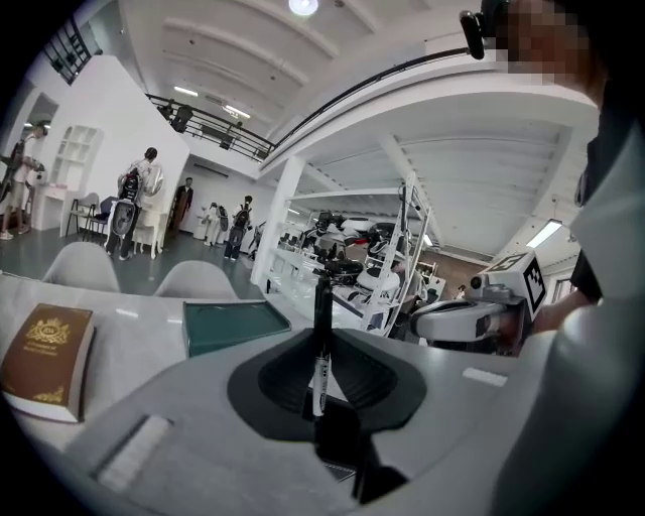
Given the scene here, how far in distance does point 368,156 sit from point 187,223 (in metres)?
5.734

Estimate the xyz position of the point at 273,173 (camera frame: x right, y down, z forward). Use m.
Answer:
(-1.308, -2.187, 3.682)

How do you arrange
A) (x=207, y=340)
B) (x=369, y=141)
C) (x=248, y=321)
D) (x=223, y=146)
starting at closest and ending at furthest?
(x=207, y=340), (x=248, y=321), (x=369, y=141), (x=223, y=146)

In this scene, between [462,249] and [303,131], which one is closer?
[303,131]

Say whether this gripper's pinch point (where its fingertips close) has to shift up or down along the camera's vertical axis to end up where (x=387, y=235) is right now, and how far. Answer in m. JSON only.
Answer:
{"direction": "up", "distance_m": 0.206}

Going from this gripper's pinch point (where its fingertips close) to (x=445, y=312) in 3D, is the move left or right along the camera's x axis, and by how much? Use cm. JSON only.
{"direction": "right", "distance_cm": 10.6}

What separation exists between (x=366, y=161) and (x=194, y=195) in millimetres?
5339

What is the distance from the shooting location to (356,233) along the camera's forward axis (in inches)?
48.16

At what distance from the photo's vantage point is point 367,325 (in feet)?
3.396

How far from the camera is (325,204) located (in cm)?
206.9

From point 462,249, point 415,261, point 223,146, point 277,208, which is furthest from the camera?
point 462,249

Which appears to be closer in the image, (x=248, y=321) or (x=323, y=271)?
(x=248, y=321)

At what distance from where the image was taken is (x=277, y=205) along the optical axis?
247.5 cm

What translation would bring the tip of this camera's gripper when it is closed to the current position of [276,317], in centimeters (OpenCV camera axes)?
(-14.3, 13.0, 30.9)

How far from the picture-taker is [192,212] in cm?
415.5

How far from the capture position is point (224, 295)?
0.679 m

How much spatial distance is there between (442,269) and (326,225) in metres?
5.912

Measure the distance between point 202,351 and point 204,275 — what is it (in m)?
0.556

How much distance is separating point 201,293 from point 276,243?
2052mm

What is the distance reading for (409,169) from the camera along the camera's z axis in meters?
2.061

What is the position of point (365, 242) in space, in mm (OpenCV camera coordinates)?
(313, -97, 1088)

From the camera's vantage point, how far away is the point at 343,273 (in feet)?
4.638

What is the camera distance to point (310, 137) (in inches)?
80.98

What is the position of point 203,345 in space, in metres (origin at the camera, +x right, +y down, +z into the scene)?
(-0.230, 0.173, 0.224)

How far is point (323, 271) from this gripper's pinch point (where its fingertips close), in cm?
130.2

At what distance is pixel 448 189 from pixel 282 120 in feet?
20.968

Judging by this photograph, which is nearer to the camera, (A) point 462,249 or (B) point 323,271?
(B) point 323,271
